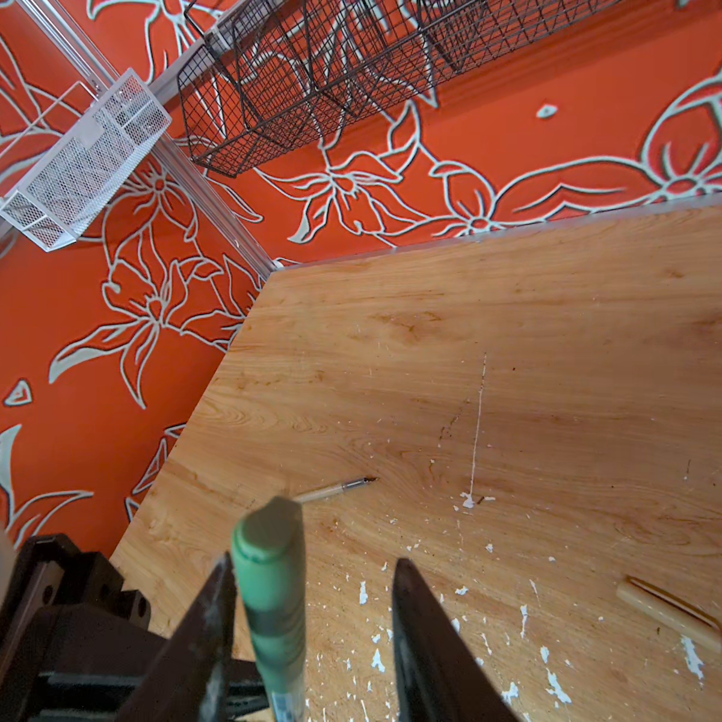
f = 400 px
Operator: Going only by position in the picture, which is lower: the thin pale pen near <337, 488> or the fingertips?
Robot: The fingertips.
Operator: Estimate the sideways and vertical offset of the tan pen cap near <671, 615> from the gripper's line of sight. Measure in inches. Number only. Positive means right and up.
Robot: +9.9, -7.8
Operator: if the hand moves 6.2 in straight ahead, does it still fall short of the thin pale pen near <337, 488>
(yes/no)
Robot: Yes.
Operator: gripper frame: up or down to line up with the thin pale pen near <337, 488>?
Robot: down
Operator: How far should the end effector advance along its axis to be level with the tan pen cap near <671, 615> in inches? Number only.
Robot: 4.7
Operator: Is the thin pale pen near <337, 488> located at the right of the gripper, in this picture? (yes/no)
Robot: Yes.
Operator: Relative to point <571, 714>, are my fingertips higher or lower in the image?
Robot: Higher.
